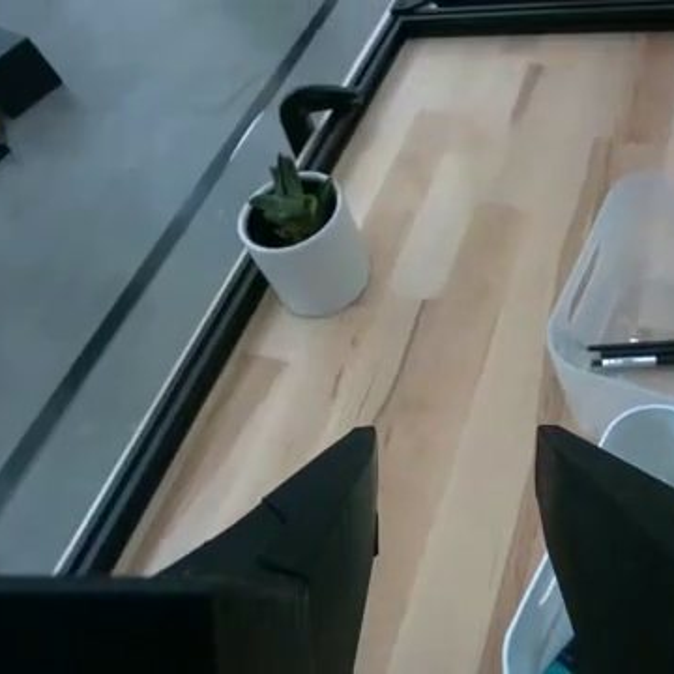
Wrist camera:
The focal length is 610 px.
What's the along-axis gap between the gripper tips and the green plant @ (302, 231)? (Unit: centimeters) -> 30.4 cm.
